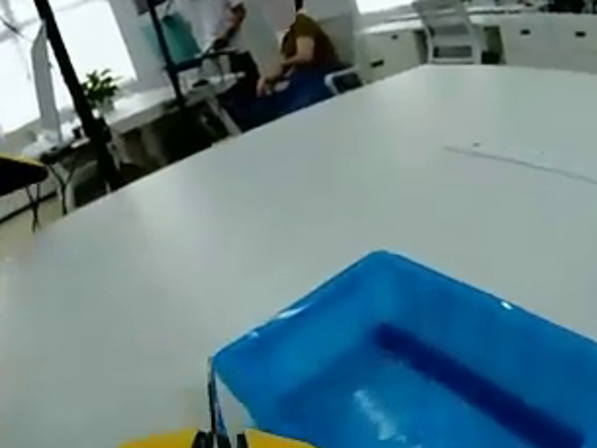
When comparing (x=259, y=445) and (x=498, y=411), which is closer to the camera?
(x=259, y=445)

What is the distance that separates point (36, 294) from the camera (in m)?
0.41

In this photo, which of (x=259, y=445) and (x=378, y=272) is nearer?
(x=259, y=445)

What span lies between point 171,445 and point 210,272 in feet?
0.95

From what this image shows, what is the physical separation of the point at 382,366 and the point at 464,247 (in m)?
0.14

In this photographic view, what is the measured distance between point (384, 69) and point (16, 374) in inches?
134.01

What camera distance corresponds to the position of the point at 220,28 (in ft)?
7.72

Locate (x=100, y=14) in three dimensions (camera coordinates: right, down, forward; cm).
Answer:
(-195.1, -222.0, 353.1)

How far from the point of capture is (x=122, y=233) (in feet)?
1.65

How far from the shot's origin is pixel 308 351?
223 millimetres

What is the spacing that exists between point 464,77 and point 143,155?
2424mm

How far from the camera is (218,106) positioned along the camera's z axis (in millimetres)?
2169

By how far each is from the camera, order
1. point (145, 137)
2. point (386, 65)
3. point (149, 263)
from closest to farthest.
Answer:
point (149, 263)
point (145, 137)
point (386, 65)

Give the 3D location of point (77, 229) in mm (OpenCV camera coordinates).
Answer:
(-338, 9, 571)

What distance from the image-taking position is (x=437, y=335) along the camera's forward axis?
0.718ft

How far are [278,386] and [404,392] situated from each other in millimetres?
69

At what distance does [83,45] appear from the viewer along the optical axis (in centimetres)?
351.3

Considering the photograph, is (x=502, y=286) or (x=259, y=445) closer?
(x=259, y=445)

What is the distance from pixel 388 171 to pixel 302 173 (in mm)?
121

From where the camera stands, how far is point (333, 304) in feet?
0.75

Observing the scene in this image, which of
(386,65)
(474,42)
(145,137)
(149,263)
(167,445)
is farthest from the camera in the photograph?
(386,65)

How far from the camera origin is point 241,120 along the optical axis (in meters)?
2.23

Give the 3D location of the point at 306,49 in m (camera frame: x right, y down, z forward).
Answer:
(0.070, -0.920, 2.062)
